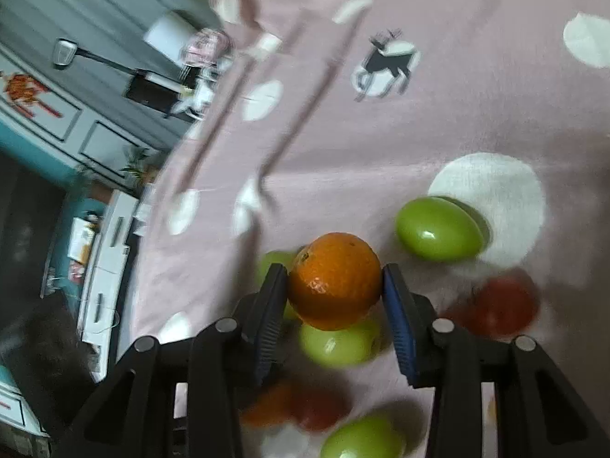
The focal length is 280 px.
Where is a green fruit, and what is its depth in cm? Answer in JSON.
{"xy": [439, 231], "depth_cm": 12.9}
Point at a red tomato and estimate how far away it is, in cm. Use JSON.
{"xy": [318, 410], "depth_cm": 13.0}
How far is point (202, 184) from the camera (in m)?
0.369
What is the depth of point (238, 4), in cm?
41.1
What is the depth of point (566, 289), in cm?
9.6
